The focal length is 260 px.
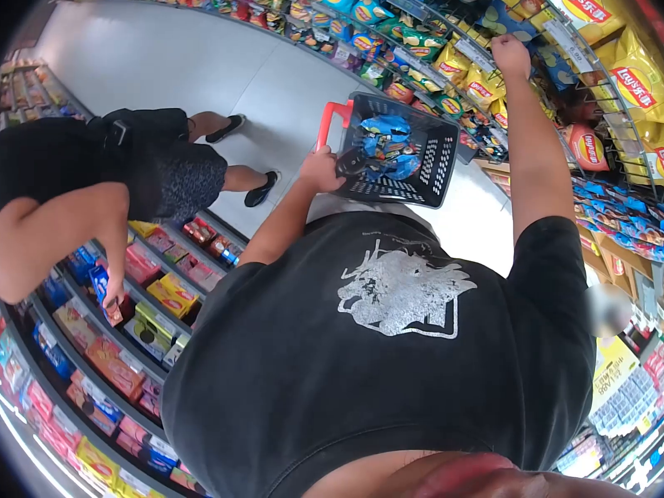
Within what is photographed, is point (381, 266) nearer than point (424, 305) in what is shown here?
No

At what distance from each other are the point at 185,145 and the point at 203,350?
0.743 m

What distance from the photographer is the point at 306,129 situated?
1296 mm

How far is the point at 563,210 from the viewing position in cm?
21.9

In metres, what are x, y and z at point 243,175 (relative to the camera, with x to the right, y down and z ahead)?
(-0.442, -0.362, 1.183)

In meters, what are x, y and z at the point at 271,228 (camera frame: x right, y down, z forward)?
(-0.110, -0.038, 0.458)

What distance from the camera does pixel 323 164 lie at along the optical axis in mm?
619

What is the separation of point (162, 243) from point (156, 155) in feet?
2.673

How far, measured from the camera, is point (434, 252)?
42.0cm

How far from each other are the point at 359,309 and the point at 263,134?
55.44 inches

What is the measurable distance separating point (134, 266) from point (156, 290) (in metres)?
0.153

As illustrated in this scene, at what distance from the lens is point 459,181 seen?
5.310 ft

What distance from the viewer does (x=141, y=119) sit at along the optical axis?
532 millimetres

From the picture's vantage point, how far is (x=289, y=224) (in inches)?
18.40

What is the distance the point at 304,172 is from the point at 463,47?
19.56 inches

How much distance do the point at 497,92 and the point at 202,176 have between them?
3.174 ft

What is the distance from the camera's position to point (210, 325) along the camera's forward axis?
0.234 meters

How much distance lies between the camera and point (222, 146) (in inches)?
57.07

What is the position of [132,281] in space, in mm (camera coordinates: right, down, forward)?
(-839, 137, 824)
